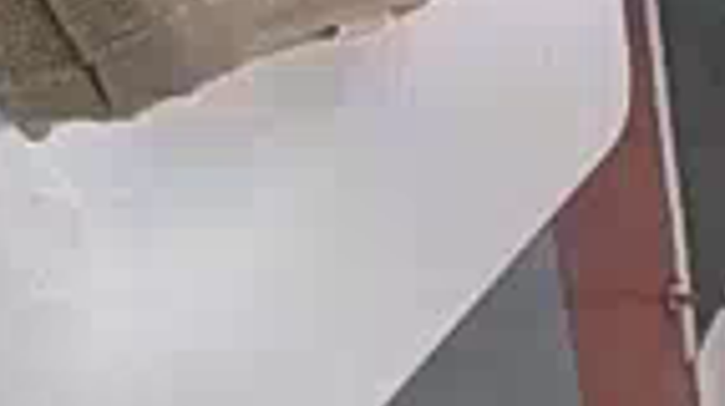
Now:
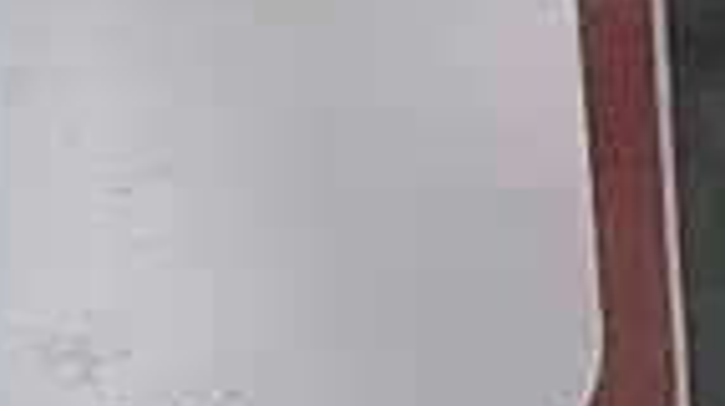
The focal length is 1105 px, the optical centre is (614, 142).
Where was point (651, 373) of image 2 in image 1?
[650, 233]
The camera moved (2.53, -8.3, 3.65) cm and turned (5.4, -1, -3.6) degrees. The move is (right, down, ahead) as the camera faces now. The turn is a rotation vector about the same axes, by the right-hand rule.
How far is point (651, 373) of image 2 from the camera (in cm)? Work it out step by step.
Match in image 1: (650, 233)
Lens distortion: small
Without the rotation = (650, 233) rotated by (-5.4, 1, 3.6) degrees = (661, 342)
Shift in y = 342 - 373 = -31 px
Pixels from centre = 342 - 142 = 200 px
Depth = (focal length * move down - pixels from centre * move ahead) / shift = (1105 * (-8.3) - 200 * 3.65) / (-31) = (-9171.5 - 730) / (-31) = -9901.5 / (-31) = 319.4 cm
